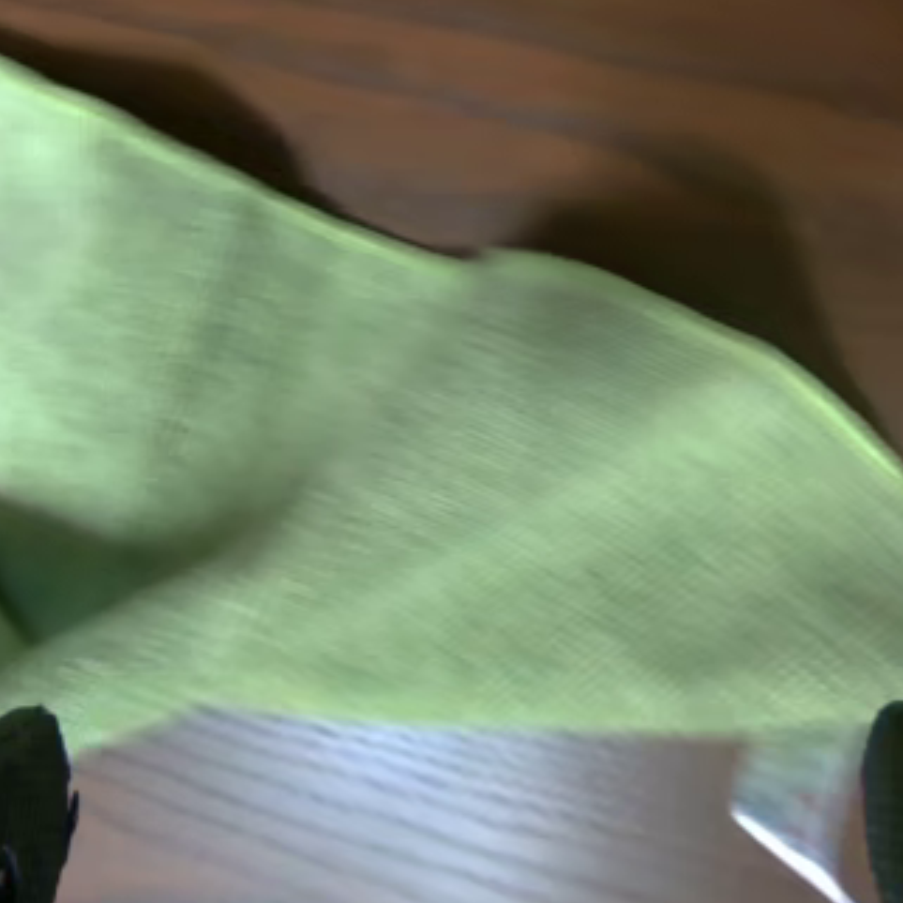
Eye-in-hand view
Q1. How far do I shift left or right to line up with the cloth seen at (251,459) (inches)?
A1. left by 1.8 in

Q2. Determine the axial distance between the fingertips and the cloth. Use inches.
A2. 4.5 in

